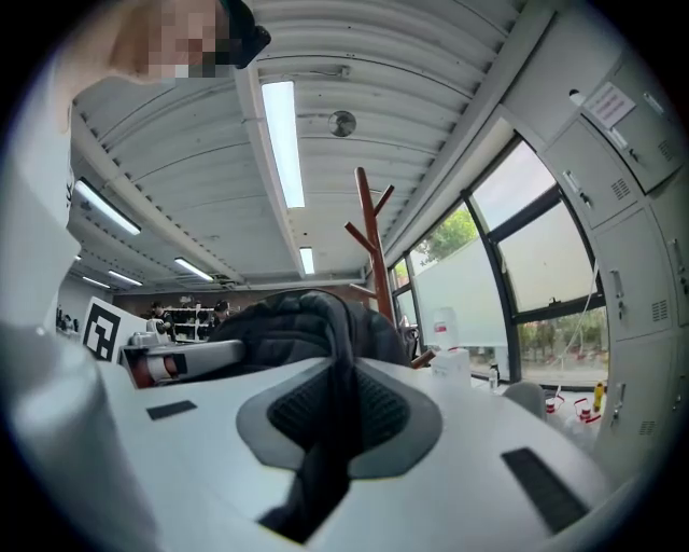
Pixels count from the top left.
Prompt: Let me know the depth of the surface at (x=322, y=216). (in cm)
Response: 250.0 centimetres

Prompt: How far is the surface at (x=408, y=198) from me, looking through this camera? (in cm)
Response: 228.4 centimetres

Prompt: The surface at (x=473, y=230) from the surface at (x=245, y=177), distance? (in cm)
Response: 286.9 centimetres

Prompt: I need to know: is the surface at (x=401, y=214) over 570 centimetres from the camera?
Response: no

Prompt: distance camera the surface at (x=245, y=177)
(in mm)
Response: 1575 millimetres

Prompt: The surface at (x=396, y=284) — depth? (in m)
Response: 4.052 metres

